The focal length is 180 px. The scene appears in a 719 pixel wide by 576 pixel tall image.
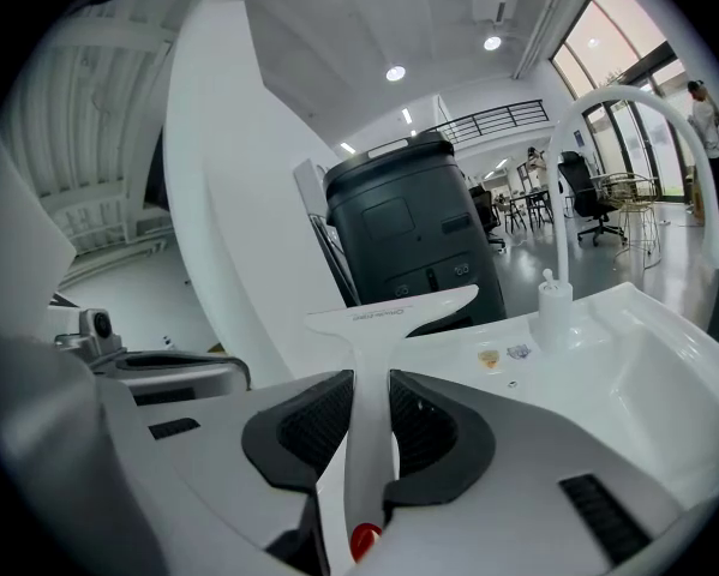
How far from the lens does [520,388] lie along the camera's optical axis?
20.4 cm

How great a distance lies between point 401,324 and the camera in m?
0.12

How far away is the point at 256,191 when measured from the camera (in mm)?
308

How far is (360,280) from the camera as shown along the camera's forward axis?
0.68 metres

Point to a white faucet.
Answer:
(552, 307)

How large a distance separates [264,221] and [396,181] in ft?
1.43

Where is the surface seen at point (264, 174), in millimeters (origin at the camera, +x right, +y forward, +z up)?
(-209, 331, 245)

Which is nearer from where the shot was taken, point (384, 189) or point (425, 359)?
point (425, 359)

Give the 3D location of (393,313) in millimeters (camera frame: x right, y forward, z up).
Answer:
(24, 127, -19)

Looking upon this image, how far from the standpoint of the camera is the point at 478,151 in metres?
3.31

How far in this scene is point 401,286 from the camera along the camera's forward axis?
0.62 meters

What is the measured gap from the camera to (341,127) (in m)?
3.90

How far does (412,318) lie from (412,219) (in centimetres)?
52.2

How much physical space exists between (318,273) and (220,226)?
235mm

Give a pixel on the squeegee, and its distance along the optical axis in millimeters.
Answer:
[389, 315], 128 millimeters

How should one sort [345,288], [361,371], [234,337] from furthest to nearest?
1. [345,288]
2. [234,337]
3. [361,371]

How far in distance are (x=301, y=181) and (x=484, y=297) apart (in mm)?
2043

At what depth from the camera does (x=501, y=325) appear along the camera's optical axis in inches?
11.76

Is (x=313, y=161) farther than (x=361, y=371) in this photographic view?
Yes
